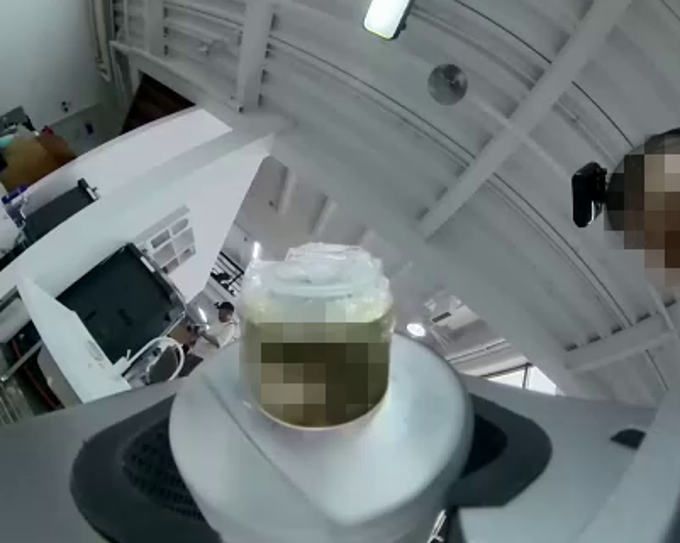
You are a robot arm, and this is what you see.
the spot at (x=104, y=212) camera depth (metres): 1.04
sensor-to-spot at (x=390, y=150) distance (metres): 1.68
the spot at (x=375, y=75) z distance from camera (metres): 1.37
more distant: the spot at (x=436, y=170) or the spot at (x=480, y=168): spot at (x=436, y=170)
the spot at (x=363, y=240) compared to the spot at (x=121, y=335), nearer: spot at (x=121, y=335)
